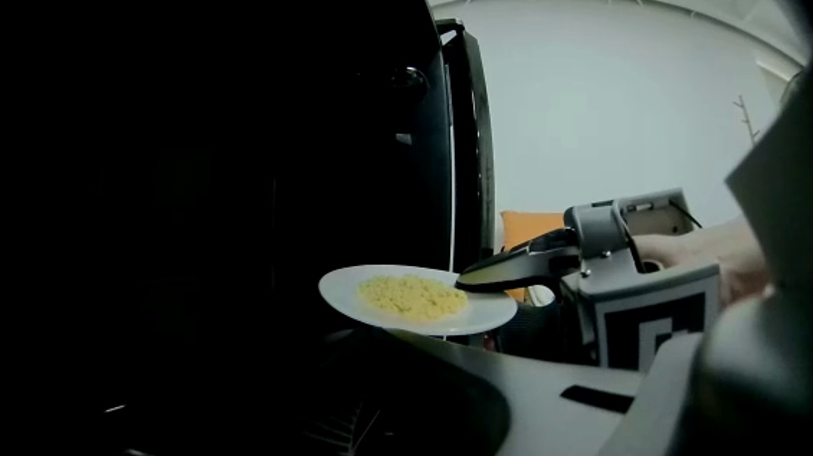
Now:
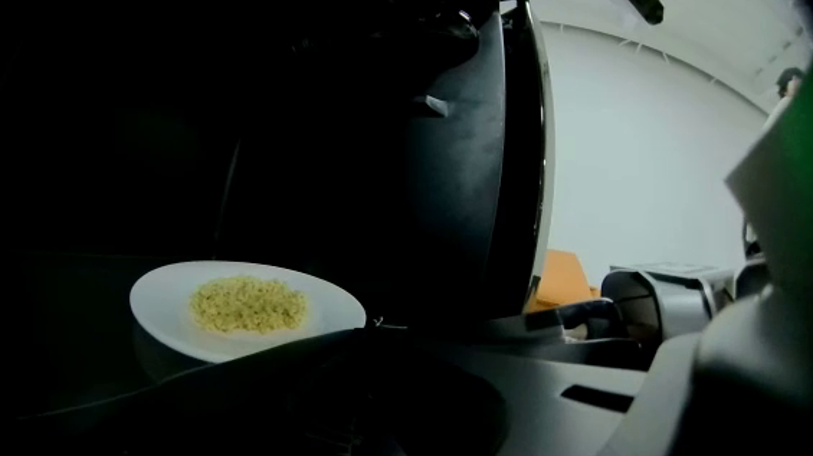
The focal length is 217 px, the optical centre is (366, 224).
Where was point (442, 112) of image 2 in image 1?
[407, 142]
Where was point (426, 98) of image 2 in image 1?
[396, 135]
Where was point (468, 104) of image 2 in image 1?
[425, 130]
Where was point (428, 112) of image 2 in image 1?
[399, 143]
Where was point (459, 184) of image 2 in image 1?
[426, 187]
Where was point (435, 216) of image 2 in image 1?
[414, 209]
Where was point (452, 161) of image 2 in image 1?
[420, 173]
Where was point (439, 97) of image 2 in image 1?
[405, 131]
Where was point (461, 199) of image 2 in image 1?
[428, 196]
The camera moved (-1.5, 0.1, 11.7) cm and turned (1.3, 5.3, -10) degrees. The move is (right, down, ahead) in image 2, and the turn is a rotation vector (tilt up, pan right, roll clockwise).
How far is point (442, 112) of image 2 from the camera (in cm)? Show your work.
Same point in image 1: (407, 142)
Lens distortion: too large to triangulate
Depth ~ 16.7 cm
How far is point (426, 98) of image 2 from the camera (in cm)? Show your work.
Same point in image 1: (396, 135)
Lens distortion: too large to triangulate
Depth ~ 16.8 cm
